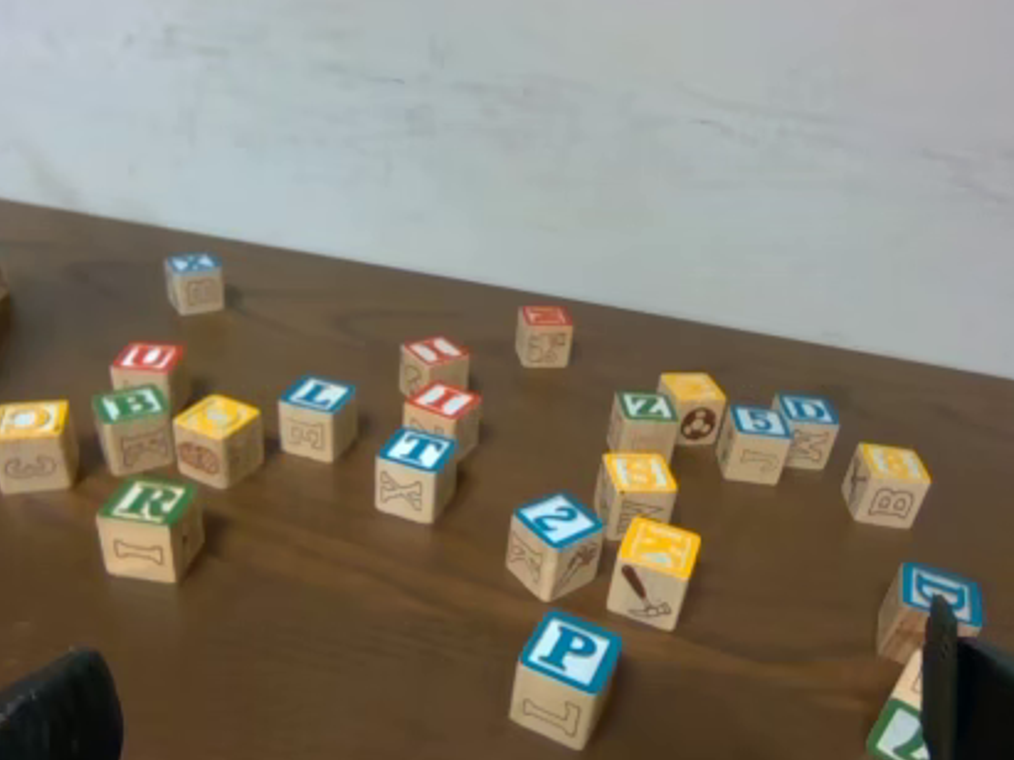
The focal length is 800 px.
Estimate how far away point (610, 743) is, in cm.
28.6
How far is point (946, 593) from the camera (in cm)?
32.3
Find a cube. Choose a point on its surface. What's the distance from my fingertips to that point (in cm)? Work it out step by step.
Where the fingertips would meet: at (514, 725), depth ≈ 9.5 cm
Cube: at (576, 647), depth ≈ 28.1 cm
Ahead = object depth - fingertip depth = 28.1 - 9.5 = 18.6 cm
Right of the fingertips ≈ 2.1 cm
Down from the fingertips ≈ 4.1 cm
Distance = √(ahead² + right² + down²) = √(18.6² + 2.1² + 4.1²) = 19.2 cm
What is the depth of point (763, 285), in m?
0.591
